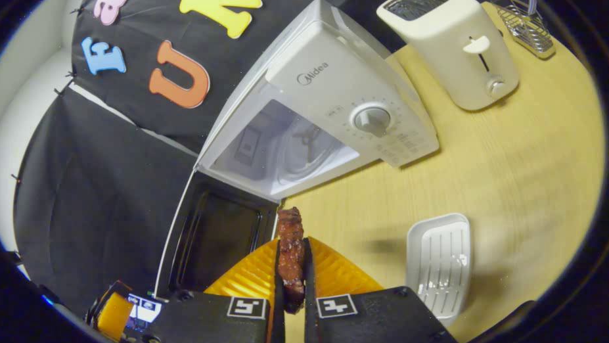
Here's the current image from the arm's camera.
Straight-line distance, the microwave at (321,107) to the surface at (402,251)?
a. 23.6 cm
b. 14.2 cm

a.

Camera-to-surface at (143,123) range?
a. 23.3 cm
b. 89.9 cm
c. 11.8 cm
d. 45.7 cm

b.

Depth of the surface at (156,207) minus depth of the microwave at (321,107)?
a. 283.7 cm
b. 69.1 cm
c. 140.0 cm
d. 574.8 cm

b.

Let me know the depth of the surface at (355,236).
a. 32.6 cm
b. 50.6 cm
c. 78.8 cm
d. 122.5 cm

a.

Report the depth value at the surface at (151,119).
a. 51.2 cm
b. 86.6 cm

b.

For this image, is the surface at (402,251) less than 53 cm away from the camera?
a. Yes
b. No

a.

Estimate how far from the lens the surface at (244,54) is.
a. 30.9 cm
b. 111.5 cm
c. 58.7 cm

c.

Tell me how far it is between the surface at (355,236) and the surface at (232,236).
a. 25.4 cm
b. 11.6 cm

a.

